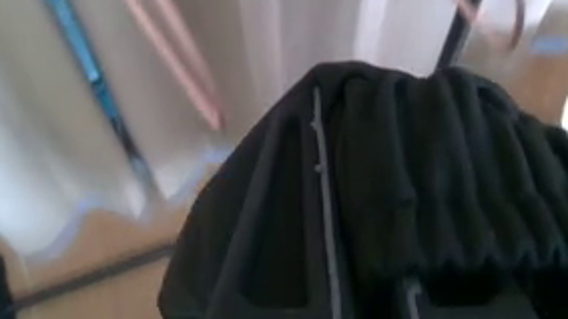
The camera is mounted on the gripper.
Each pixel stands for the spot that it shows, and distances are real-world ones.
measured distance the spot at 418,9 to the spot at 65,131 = 61.3 cm
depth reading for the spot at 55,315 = 124.3 cm
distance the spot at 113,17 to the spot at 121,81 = 12.0 cm
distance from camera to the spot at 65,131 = 100.6 cm
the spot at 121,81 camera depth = 88.7 cm
